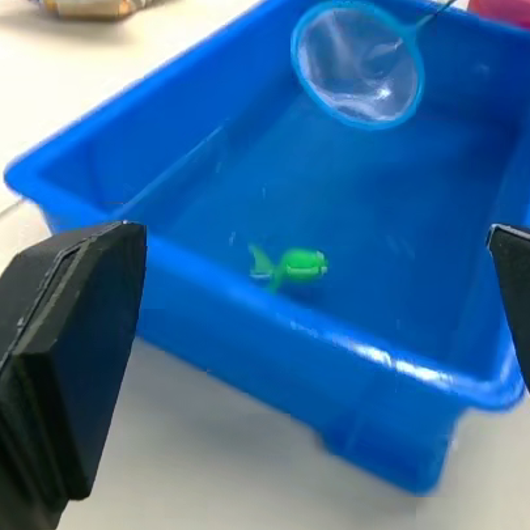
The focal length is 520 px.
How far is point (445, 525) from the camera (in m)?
0.18
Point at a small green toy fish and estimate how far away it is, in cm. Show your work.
Position in the image: (300, 266)
Endpoints: (252, 267), (326, 273)
Size in the image = sqrt((326 - 252)**2 + (273 - 267)**2) = 74 px
True size ~ 3.4 cm
Distance from the camera = focal length * true size / size in the image = 520 * 3.4 / 74 = 23.9 cm
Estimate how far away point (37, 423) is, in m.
0.06
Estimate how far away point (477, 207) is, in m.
0.29
